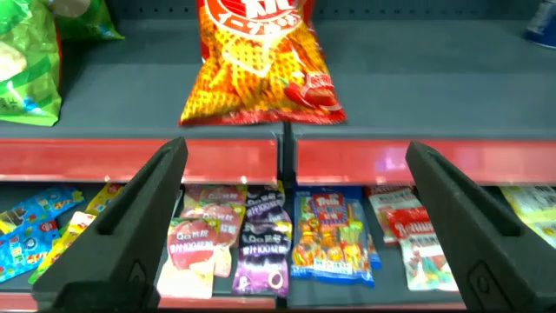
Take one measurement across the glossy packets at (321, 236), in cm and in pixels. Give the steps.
Real size ≈ 13.6 cm
Edges: (294, 236), (368, 236)
Size in the image = 368 - 294 = 74 px
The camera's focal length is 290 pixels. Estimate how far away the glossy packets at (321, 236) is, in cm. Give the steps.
Distance = focal length × real size / size in the image = 290 × 13.6 / 74 = 53.3 cm
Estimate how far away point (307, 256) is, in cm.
49.5
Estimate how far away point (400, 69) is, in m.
0.308
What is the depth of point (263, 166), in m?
0.233
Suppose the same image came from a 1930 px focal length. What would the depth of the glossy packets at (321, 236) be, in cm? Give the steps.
Distance = focal length × real size / size in the image = 1930 × 13.6 / 74 = 354.7 cm
